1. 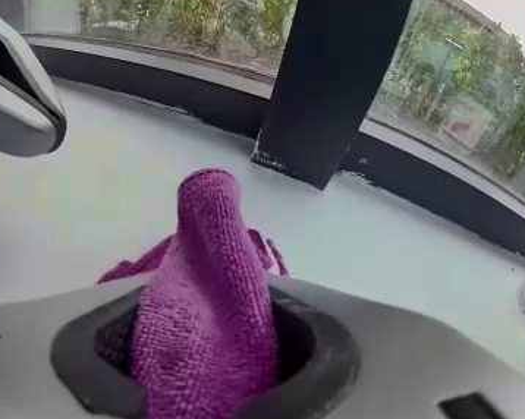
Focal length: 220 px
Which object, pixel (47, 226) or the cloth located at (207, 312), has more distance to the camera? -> pixel (47, 226)
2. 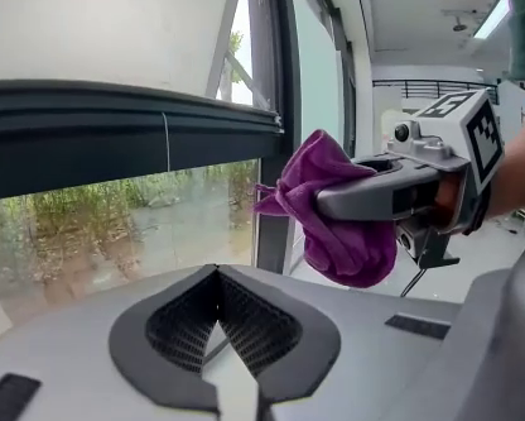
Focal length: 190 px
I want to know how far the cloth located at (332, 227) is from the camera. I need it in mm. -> ~142 mm
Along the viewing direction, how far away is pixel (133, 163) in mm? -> ~221 mm
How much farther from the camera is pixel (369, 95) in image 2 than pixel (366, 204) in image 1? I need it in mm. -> 2221 mm
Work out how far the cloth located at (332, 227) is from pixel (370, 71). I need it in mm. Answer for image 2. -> ~3378 mm
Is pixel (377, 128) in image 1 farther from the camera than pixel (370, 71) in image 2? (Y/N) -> N
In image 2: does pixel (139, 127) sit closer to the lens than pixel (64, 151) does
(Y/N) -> N
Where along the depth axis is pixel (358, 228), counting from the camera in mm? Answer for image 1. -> ~197 mm
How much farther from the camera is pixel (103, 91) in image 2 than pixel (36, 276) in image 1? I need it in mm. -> 58 mm
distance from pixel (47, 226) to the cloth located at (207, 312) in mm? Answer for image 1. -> ~132 mm
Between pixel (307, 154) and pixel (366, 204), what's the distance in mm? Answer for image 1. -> ~84 mm
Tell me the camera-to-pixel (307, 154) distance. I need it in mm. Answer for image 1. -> ~190 mm
